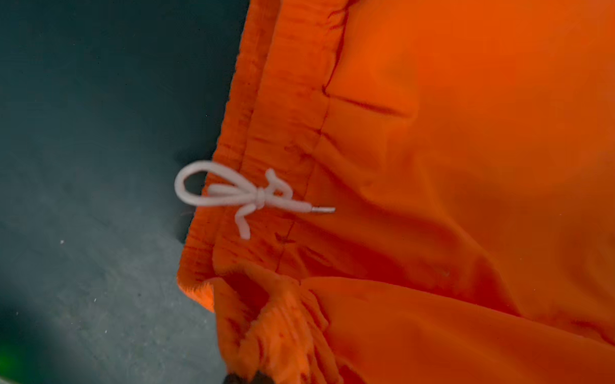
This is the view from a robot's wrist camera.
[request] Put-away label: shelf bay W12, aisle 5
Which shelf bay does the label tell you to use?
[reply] The label says to use shelf bay W12.
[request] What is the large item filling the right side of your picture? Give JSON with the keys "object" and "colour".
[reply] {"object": "a garment, likely shorts or trousers", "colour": "orange"}
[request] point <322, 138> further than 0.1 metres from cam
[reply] yep
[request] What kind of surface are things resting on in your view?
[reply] They are resting on a plain, dark blue-grey surface.
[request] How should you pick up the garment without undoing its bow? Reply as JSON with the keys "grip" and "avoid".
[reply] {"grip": "a fold of the fabric, away from the bow", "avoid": "pulling on the loose ends of the cord"}
